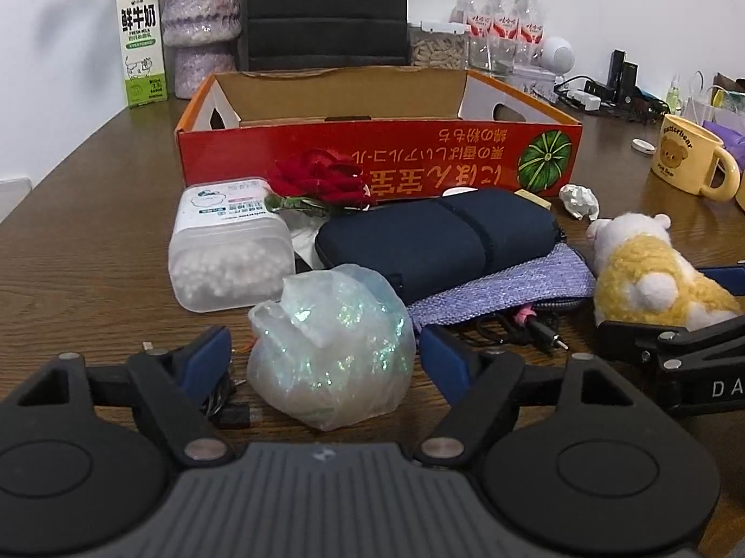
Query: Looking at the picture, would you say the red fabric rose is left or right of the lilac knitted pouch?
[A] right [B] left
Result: [B]
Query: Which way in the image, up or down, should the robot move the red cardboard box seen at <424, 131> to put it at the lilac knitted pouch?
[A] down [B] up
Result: [A]
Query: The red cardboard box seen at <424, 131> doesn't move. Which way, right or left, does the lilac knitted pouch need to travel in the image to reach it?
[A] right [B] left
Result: [B]
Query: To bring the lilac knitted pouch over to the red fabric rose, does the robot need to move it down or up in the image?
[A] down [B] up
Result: [B]
